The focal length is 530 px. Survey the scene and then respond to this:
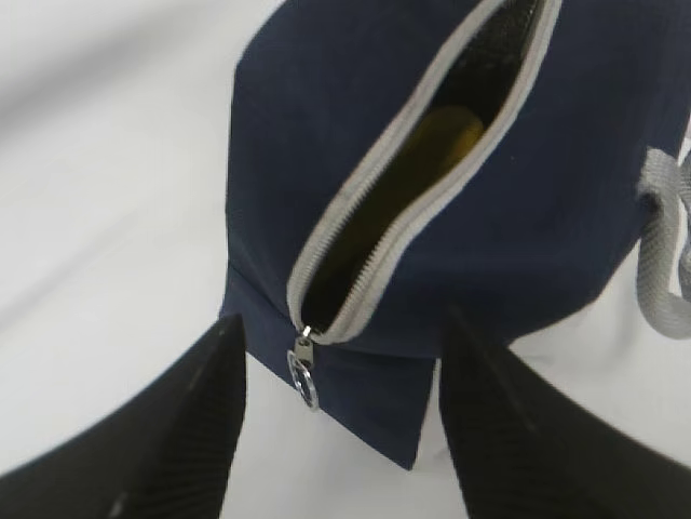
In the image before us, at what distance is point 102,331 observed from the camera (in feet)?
1.053

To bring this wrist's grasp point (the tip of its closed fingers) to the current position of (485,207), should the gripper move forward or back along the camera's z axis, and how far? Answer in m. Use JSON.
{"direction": "forward", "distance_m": 0.025}

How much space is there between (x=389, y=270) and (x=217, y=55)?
0.402m

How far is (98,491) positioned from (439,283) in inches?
3.99

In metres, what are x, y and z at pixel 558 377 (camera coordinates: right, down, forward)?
(0.124, 0.081, 0.313)

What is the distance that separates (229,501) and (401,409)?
104 mm

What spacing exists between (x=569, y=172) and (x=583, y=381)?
208 mm

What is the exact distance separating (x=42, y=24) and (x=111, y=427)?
1.782 ft

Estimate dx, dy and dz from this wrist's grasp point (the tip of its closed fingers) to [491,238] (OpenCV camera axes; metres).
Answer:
(0.040, -0.026, 0.023)

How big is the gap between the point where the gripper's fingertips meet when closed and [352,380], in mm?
118

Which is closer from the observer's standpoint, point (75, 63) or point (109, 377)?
point (109, 377)

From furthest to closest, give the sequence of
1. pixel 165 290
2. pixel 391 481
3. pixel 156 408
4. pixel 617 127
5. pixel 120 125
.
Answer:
pixel 120 125 → pixel 165 290 → pixel 391 481 → pixel 617 127 → pixel 156 408

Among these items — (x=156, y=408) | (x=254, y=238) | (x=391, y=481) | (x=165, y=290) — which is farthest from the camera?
(x=165, y=290)

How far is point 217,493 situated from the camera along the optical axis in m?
0.098

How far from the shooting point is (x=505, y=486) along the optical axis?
81 millimetres

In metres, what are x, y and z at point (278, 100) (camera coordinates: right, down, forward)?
(-0.022, -0.044, 0.166)

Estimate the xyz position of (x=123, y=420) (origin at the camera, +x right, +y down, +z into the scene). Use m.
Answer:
(-0.033, 0.026, 0.078)

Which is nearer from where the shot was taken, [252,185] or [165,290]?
[252,185]

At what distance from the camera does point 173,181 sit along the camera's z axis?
1.292 feet

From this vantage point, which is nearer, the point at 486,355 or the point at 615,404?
the point at 486,355

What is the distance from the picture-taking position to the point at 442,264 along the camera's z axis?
0.143m

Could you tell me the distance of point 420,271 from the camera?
0.144 m

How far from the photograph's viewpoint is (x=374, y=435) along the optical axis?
0.269 m

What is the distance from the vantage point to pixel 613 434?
7.4cm

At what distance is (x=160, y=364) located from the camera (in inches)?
12.18

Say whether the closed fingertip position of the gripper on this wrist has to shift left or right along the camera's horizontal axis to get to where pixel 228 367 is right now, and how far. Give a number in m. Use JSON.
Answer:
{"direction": "left", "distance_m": 0.022}
